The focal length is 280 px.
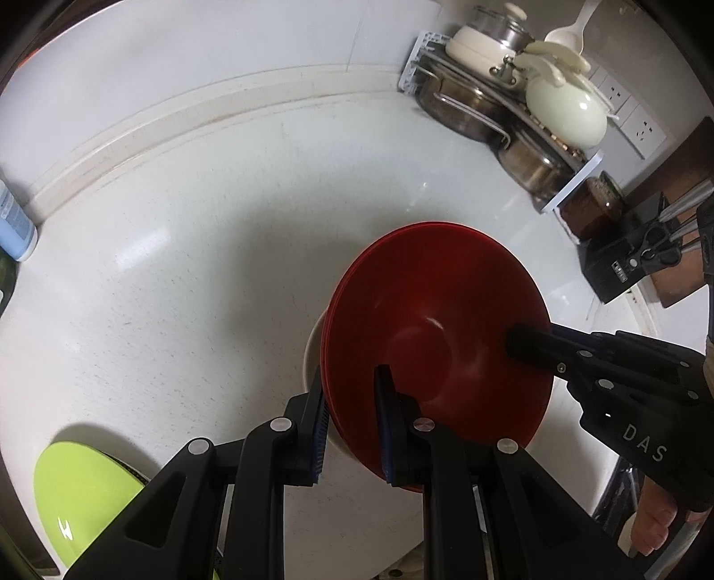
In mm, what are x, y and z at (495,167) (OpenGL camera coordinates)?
(250, 240, -396)

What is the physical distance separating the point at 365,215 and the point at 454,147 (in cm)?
26.0

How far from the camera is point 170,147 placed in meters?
0.26

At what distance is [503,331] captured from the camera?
0.13m

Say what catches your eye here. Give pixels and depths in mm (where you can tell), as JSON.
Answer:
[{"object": "red bowl", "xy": [437, 330], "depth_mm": 152}, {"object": "knife block", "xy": [606, 275]}, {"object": "brown jar", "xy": [594, 205]}, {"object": "cream pot", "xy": [566, 111]}, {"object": "lime-green plate", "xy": [80, 482]}, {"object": "white dish", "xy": [313, 353]}]

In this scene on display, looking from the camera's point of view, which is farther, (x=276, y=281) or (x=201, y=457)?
(x=276, y=281)

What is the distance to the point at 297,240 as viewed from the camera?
0.24 meters

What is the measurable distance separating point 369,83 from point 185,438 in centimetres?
58.3

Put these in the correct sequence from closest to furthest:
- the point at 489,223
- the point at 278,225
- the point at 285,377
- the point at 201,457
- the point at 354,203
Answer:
the point at 201,457 < the point at 285,377 < the point at 278,225 < the point at 354,203 < the point at 489,223

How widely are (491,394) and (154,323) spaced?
0.25 metres

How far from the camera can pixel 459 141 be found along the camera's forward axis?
1.319ft

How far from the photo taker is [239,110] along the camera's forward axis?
0.30m

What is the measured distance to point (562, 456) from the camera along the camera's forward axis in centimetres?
21.6

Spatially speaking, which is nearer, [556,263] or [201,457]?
[201,457]

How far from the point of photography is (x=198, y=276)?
0.20m

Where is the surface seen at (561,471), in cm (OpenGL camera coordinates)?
(24.7, -20.2, -20.7)

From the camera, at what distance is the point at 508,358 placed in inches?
5.08

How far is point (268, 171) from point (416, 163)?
0.643 ft
